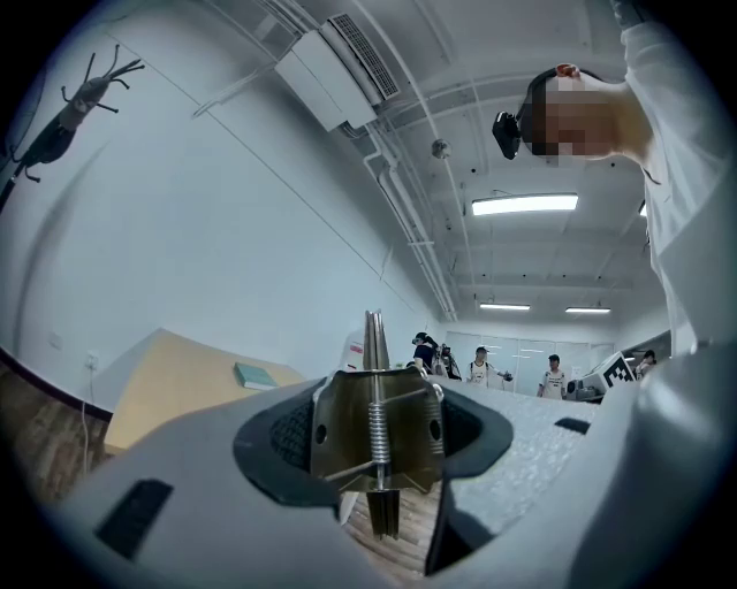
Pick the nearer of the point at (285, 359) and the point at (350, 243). The point at (285, 359).
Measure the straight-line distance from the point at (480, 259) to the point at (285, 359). About 4.36 metres apart.
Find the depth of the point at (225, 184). I'd say 0.90 metres.
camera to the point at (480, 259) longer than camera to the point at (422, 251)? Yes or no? yes
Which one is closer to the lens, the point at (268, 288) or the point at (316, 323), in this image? Closer: the point at (268, 288)
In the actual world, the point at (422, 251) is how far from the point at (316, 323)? The distance is about 1.95 metres.
